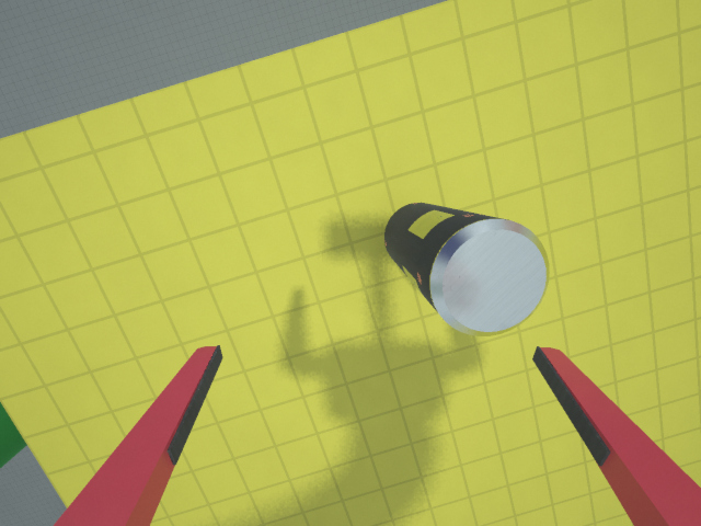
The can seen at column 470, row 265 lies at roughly 5.6 in from the camera.
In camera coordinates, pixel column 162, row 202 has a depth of 10.2 in.
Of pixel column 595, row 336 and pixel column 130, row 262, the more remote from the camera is pixel column 595, row 336.
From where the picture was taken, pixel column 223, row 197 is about 10.2 in away.
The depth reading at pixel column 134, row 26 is 30.7 in.
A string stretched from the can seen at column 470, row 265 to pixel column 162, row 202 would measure 9.0 in.
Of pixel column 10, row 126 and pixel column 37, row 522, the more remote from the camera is pixel column 37, row 522.
